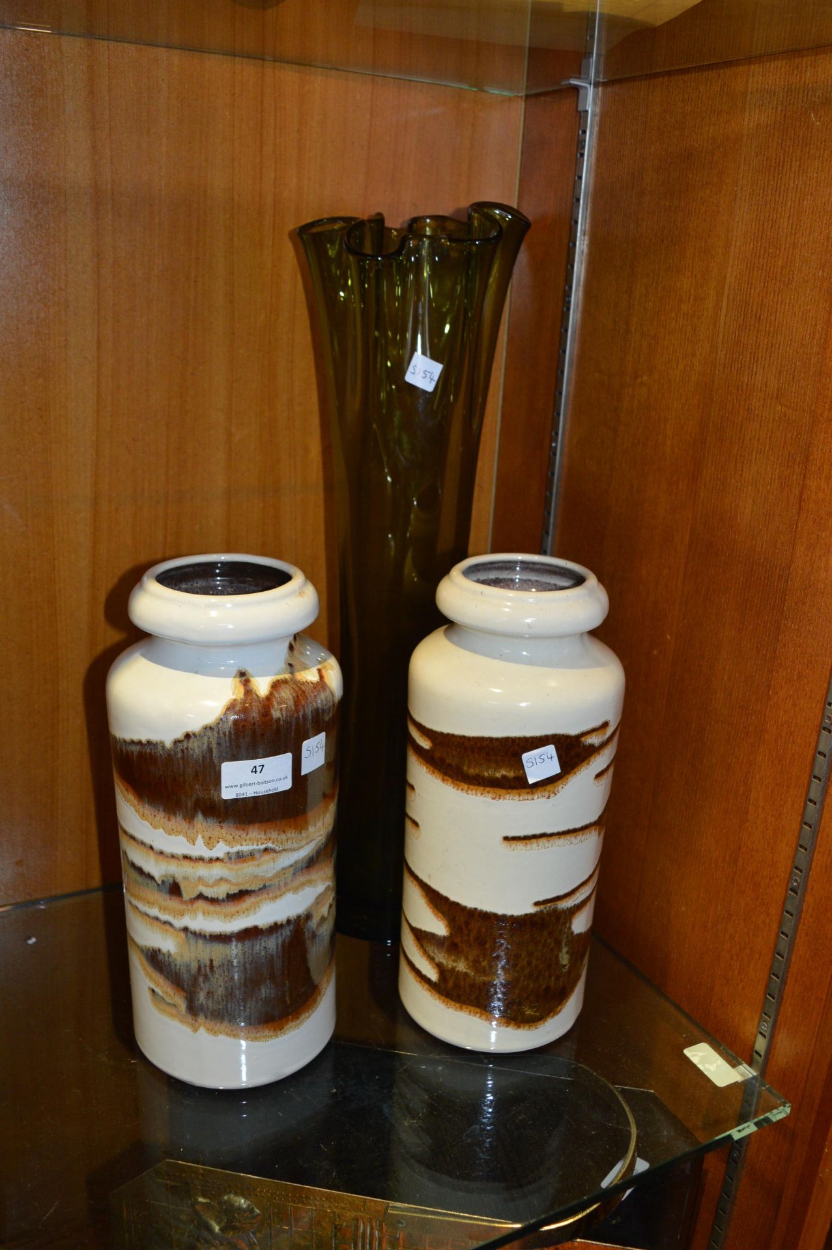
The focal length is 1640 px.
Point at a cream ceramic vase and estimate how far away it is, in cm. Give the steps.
Pixel: (228, 818)
Endpoints: (220, 555), (235, 1084)
Span in pixels = √((235 - 220)² + (1084 - 555)²) = 529 px
Real span ≈ 27.3 cm
Depth = focal length × real span / span in pixels = 1640 × 27.3 / 529 = 84.6 cm
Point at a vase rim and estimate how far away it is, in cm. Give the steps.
Pixel: (416, 230)
Endpoints: (298, 233), (528, 222)
Span in pixels = √((528 - 298)² + (233 - 222)²) = 230 px
Real span ≈ 12.9 cm
Depth = focal length × real span / span in pixels = 1640 × 12.9 / 230 = 92.0 cm
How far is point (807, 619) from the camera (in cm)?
83.6
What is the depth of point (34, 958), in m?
0.969
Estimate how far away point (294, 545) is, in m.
1.024
